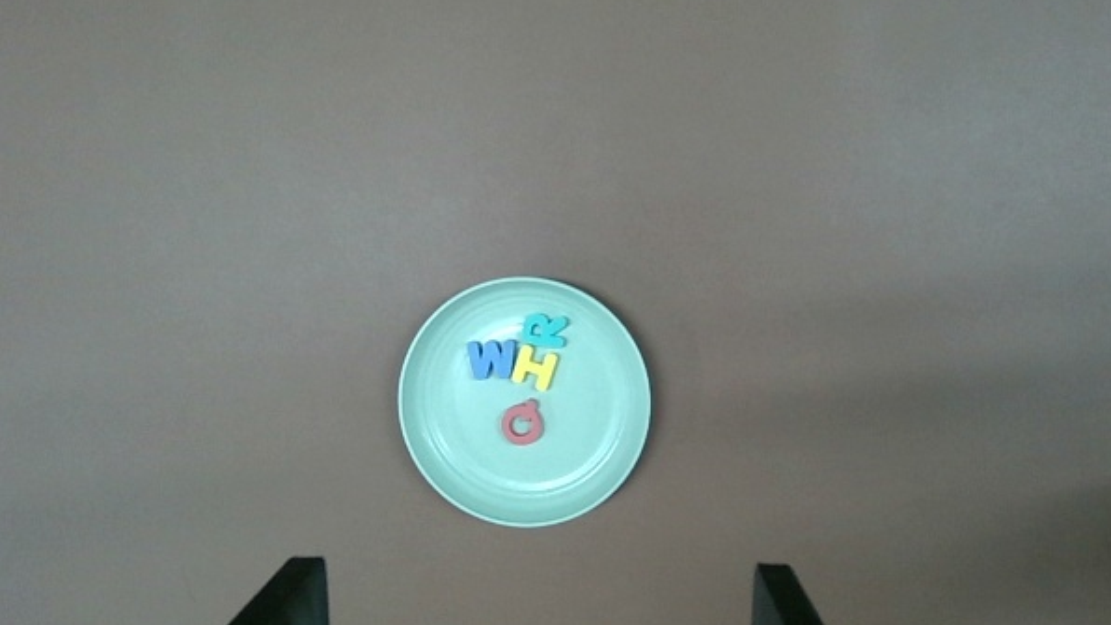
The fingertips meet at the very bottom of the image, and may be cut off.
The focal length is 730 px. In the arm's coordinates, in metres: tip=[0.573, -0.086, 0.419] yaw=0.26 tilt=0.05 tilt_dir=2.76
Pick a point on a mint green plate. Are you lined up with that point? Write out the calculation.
Mint green plate: pixel (595, 403)
Where the gripper would land: (598, 373)
Error right in the image ≈ -0.003 m
Error up in the image ≈ -0.024 m
Image right, in the arm's axes = (cos(yaw), sin(yaw)) = (cos(0.26), sin(0.26)) = (0.966, 0.257)
Image up, in the arm's axes = (-sin(yaw), cos(yaw)) = (-0.257, 0.966)
Move = error right · image right + error up · image up = -0.003 · (0.966, 0.257) + (-0.024) · (-0.257, 0.966) = (0.003, -0.024) m
Goal = tip + move = (0.573, -0.086) + (0.003, -0.024) = (0.576, -0.110) m
Length of the move = √(0.003² + (-0.024)²) = 0.024 m
Lined up (within 0.02 m)? 0.024 ≥ 0.02, so no
